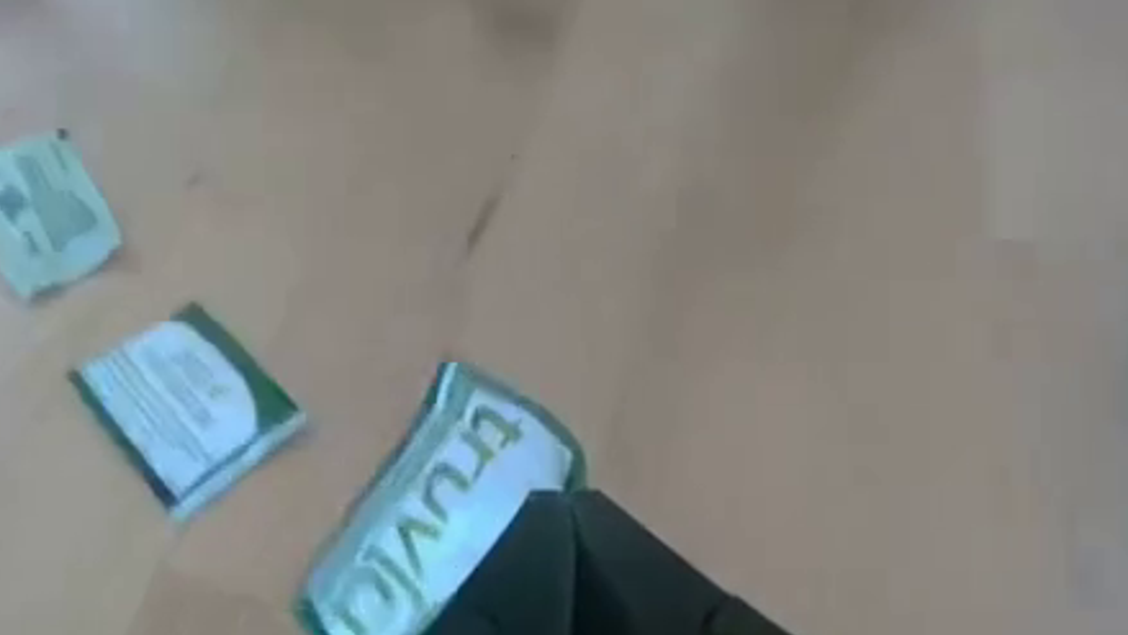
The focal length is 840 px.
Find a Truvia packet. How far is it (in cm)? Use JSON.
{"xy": [196, 412], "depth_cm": 21.1}
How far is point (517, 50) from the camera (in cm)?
28.4
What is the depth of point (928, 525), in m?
0.200
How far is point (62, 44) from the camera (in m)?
0.285
